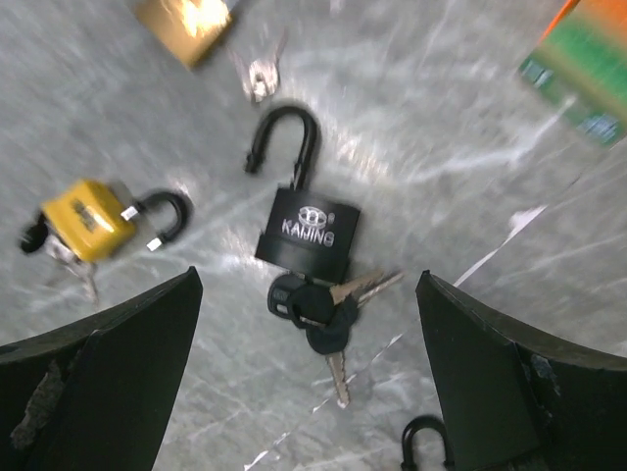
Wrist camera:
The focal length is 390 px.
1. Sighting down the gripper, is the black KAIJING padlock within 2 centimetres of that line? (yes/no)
no
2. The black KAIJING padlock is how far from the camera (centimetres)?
Relative to the camera, the black KAIJING padlock sits at a depth of 22.3 centimetres.
